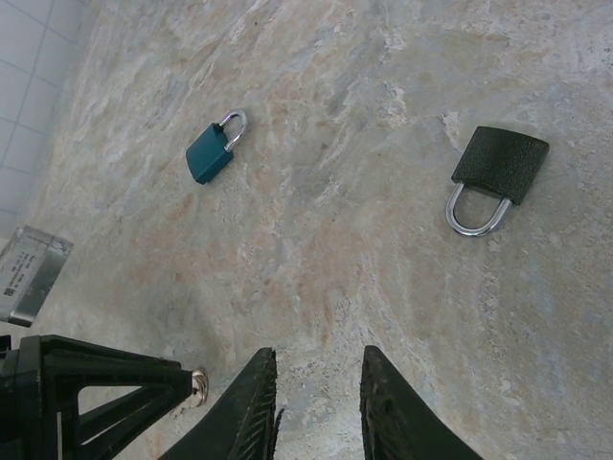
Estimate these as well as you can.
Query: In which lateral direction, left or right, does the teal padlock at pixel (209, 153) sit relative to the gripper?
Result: left
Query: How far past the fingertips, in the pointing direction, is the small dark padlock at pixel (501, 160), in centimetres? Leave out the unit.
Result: 9.2
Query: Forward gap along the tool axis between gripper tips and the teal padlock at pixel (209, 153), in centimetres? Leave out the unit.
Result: 21.2
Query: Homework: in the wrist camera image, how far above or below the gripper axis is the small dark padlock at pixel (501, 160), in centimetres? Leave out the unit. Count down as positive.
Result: -2.9
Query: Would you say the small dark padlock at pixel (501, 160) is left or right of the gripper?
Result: right
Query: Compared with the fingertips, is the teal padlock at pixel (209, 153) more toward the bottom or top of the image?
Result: top
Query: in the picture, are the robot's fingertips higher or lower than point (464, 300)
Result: lower
